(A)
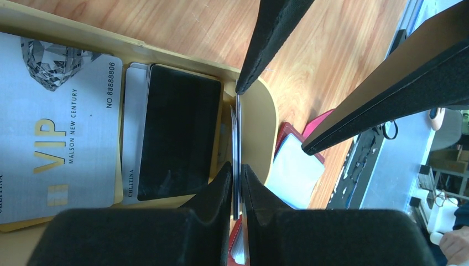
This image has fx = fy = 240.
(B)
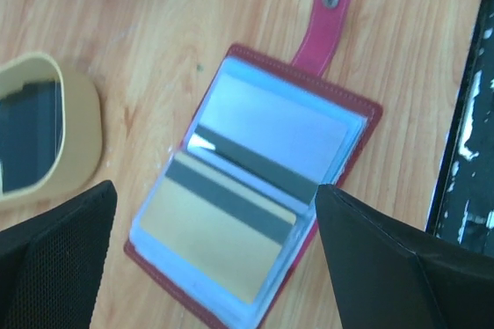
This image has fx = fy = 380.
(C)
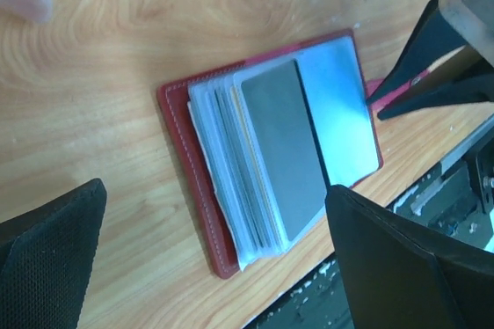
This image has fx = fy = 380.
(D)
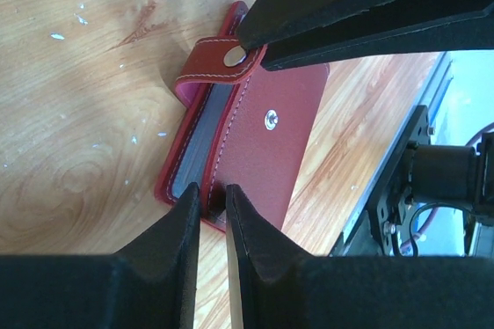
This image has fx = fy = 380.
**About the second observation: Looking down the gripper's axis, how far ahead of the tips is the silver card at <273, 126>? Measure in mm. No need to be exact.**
68 millimeters

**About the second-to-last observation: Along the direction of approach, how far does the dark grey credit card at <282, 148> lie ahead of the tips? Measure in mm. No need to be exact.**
43 millimeters

